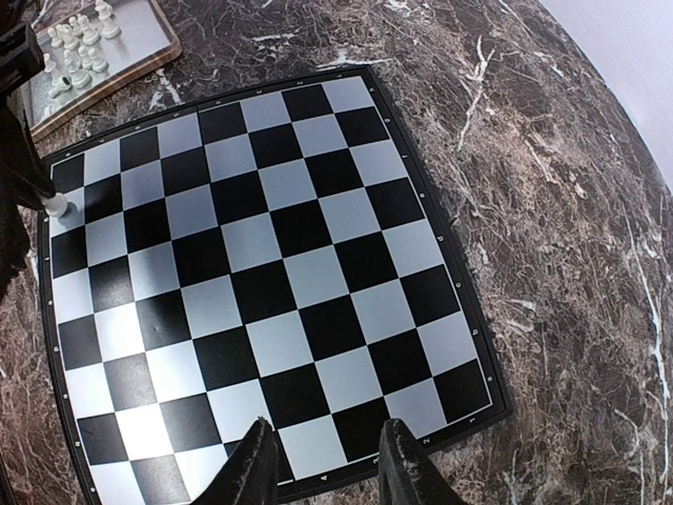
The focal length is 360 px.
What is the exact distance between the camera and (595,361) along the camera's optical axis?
22.3 cm

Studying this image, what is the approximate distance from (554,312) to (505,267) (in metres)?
0.055

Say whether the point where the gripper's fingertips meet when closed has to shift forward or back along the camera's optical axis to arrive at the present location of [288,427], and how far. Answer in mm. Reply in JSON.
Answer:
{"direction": "forward", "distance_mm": 92}

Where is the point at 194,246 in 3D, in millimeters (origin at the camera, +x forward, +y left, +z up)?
(212, 82, 4)

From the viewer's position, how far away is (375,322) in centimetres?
20.7

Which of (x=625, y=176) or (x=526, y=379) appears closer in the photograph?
(x=526, y=379)

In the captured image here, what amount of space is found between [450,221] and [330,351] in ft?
0.413

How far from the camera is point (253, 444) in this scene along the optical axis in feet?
0.253

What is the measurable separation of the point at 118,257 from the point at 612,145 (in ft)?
1.516

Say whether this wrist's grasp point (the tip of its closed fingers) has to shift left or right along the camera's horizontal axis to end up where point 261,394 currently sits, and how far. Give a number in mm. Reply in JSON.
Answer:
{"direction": "left", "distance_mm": 37}

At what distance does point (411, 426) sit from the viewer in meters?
0.190

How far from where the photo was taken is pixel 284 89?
252 mm

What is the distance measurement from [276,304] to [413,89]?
0.697 ft

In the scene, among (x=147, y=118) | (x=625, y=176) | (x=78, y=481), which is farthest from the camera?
(x=625, y=176)

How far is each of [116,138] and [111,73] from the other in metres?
0.099

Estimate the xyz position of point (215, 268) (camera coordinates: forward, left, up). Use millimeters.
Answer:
(209, 67, -9)

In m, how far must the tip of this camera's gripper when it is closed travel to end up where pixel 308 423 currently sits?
0.104

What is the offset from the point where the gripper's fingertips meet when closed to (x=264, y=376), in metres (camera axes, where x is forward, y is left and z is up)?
(0.100, 0.035, -0.017)

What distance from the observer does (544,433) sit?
20.6cm

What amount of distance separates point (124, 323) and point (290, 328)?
0.104m

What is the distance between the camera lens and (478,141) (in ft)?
0.888

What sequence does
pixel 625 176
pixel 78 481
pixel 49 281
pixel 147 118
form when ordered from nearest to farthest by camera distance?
pixel 78 481
pixel 49 281
pixel 147 118
pixel 625 176

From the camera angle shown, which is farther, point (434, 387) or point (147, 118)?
point (147, 118)

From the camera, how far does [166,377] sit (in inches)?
7.40

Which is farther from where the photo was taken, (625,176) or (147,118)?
(625,176)

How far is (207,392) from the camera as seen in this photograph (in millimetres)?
188

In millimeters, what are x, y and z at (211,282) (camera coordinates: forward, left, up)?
(206, 68, -17)
